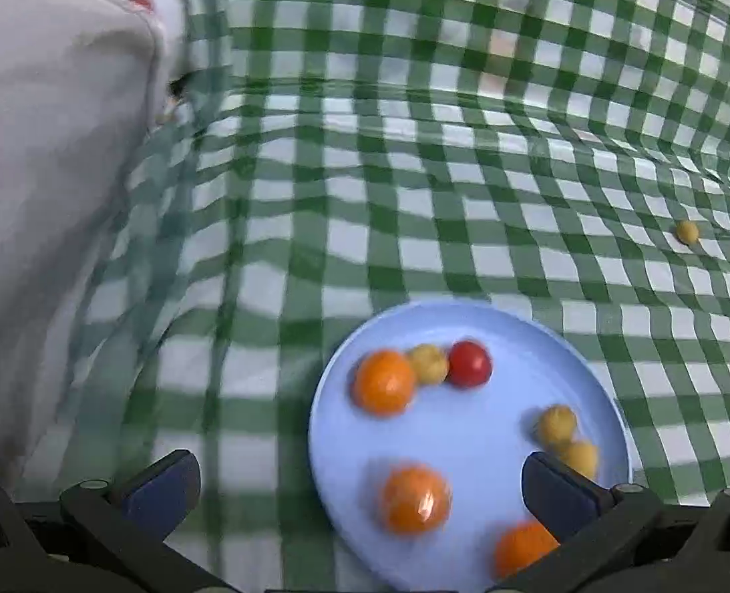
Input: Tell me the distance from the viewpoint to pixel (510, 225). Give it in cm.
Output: Somewhere near 42.1 centimetres.
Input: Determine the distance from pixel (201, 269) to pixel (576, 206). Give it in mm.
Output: Roughly 357 millimetres in a straight line.
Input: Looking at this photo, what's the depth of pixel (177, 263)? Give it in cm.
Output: That's 32.2 centimetres.
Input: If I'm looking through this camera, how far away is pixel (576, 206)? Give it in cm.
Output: 46.1 centimetres.
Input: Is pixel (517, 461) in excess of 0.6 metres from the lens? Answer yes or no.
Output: No.
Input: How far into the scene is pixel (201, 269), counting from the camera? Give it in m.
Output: 0.320 metres from the camera.
